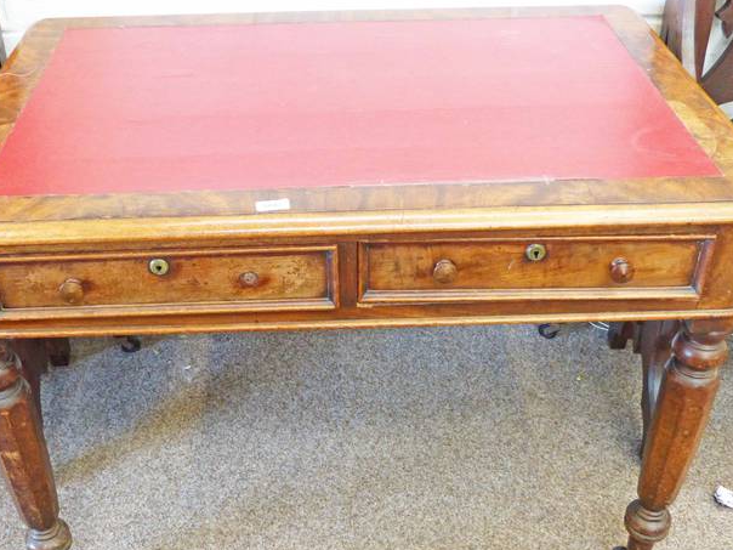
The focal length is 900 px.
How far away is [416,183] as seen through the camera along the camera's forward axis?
1.18m

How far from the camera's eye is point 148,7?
1.72m

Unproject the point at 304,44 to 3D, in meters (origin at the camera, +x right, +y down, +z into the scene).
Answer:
(-0.11, -0.40, 1.58)

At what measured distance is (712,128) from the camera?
4.33ft

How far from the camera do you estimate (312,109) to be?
1.37 metres

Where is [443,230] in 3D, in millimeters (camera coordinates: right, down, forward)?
(96, -56, 1137)

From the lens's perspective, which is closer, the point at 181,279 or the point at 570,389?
the point at 181,279

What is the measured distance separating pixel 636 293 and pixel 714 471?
2.45ft

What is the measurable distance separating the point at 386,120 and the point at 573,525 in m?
0.85

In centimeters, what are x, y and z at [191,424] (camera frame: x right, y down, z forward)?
(-37, 31, 189)

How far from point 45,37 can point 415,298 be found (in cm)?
87

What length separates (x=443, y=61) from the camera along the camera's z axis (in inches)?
59.9

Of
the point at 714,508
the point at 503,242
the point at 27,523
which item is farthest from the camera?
the point at 714,508

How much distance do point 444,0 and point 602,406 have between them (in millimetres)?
900

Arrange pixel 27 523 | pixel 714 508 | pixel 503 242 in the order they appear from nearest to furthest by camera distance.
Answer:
pixel 503 242 → pixel 27 523 → pixel 714 508

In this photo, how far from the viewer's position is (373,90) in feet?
4.68

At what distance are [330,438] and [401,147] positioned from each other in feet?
2.61

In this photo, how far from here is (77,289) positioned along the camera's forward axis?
1.17 meters

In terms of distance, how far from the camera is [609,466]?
1798 mm

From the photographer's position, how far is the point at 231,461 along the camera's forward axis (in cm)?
180

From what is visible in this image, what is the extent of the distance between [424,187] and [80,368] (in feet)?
3.81

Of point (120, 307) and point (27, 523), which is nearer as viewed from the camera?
point (120, 307)
